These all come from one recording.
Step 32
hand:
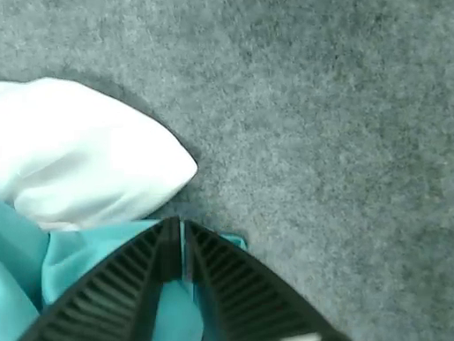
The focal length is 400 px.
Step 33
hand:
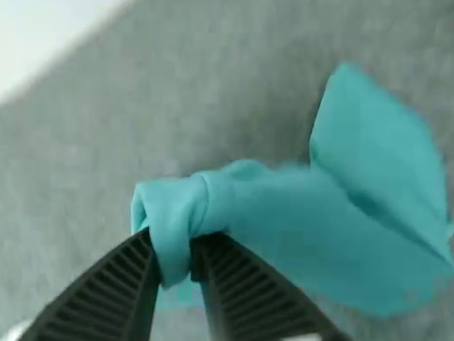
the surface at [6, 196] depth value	40.1 cm
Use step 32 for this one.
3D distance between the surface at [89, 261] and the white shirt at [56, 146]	7.4 cm
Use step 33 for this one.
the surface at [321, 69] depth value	35.9 cm
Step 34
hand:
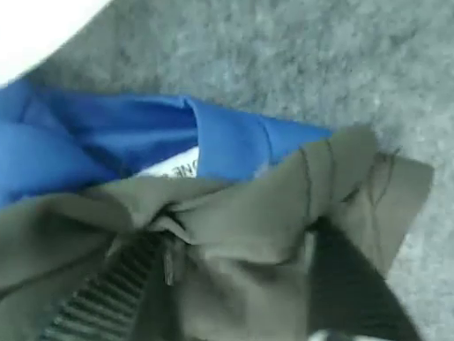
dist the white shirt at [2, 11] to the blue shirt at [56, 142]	3.1 cm
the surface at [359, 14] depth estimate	10.8 cm
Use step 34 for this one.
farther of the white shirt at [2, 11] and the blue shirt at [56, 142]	The blue shirt
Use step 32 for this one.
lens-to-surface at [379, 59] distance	21.7 cm
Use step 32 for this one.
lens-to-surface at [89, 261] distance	17.8 cm
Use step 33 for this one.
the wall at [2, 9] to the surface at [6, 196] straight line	19.8 cm
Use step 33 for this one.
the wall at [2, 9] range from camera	40.7 cm
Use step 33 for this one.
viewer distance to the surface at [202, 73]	38.6 cm
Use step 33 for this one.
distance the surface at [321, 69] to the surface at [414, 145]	10.8 cm
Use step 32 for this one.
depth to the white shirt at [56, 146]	21.6 cm
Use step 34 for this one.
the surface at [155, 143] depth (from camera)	11.1 cm
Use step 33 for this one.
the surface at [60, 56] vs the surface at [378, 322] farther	The surface at [60, 56]
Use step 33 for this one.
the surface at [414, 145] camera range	29.8 cm
